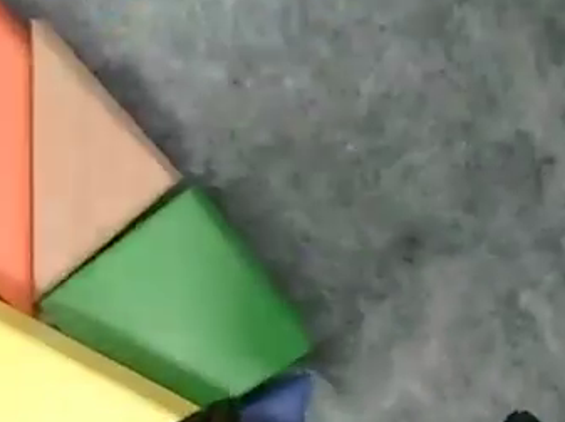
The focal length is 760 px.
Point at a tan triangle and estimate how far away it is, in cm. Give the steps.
Position in the image: (103, 173)
Edges: (34, 158), (164, 157)
Size in pixels = √((164 - 34)² + (158 - 157)²) = 130 px
True size ≈ 2.3 cm
Depth = focal length × true size / size in pixels = 760 × 2.3 / 130 = 13.4 cm
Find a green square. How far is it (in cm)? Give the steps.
Position in the image: (176, 302)
Edges: (123, 364), (256, 262)
Size in pixels = √((256 - 123)² + (364 - 262)²) = 168 px
True size ≈ 3.3 cm
Depth = focal length × true size / size in pixels = 760 × 3.3 / 168 = 14.9 cm
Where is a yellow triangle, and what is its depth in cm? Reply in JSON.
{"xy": [2, 414], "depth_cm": 14.4}
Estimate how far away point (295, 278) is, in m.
0.149
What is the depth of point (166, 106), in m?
0.143
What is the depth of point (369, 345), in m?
0.152
